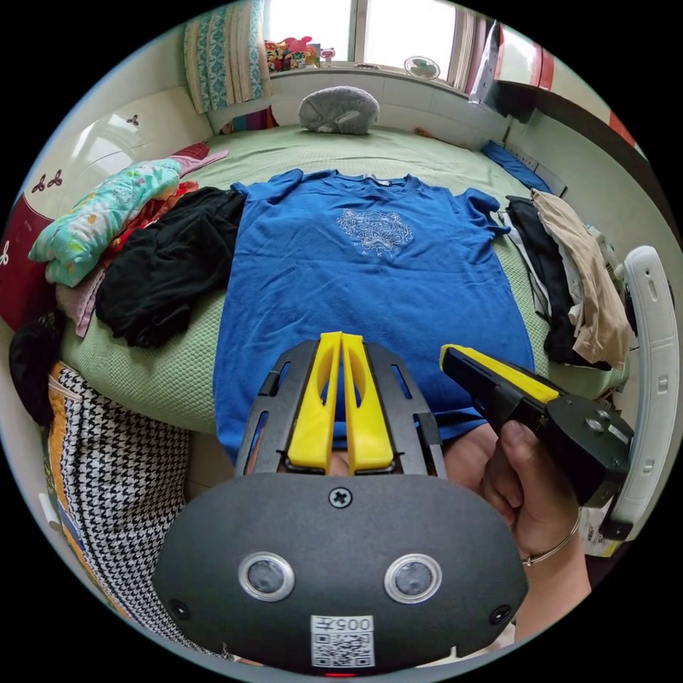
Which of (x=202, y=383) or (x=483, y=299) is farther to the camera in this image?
(x=483, y=299)

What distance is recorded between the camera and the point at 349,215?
1.176 feet

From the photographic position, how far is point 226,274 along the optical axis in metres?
0.287

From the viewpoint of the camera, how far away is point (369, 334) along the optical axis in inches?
10.69

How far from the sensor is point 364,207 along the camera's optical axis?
37.8 centimetres

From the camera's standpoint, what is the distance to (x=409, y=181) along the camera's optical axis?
43.3 centimetres

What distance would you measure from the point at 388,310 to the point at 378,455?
0.797 feet

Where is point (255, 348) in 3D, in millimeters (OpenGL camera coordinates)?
(-127, -5, -266)

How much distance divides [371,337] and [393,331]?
33mm

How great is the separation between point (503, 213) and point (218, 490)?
73.0cm

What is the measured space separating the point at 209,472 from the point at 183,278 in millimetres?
760

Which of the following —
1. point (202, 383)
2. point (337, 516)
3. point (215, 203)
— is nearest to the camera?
point (337, 516)

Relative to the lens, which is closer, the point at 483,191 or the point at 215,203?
the point at 215,203

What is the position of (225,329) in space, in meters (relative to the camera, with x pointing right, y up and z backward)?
(-0.180, 0.023, -0.266)

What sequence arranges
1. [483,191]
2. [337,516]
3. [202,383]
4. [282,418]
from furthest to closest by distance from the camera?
[483,191] → [202,383] → [282,418] → [337,516]

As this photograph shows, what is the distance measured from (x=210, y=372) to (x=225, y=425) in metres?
0.086

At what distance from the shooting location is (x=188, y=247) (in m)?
0.269

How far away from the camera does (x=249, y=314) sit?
0.906 ft

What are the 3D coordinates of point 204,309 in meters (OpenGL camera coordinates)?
(-0.240, 0.060, -0.286)

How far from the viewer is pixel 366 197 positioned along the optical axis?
1.287 ft

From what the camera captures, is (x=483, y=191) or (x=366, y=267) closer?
(x=366, y=267)

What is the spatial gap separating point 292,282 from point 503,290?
391 mm

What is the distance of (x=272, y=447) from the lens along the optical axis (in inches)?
2.49
